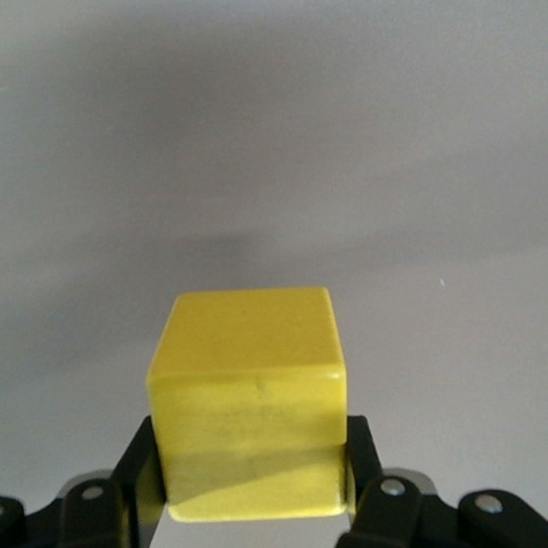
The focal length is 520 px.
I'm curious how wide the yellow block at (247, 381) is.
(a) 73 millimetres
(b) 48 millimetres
(b) 48 millimetres
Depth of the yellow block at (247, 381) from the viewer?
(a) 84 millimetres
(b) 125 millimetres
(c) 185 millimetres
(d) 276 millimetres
(b) 125 millimetres
